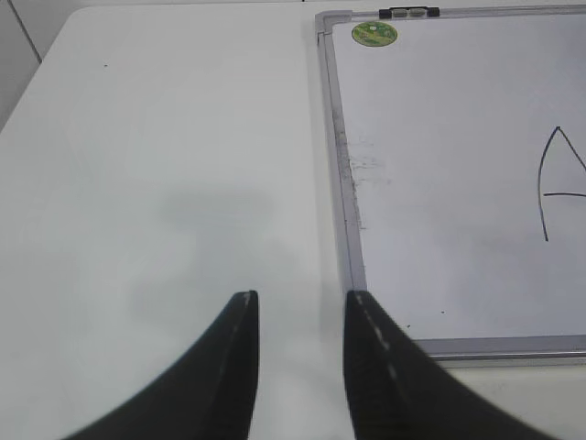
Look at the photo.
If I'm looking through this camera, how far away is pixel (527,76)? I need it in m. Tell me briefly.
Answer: About 0.490 metres from the camera.
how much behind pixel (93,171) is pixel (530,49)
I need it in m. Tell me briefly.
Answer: Something like 0.091 metres.
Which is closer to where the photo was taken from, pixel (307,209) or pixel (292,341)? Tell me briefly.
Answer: Pixel (292,341), I think.
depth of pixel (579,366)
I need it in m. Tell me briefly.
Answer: 0.302 metres.
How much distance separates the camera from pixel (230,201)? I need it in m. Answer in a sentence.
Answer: It's about 0.402 metres away.
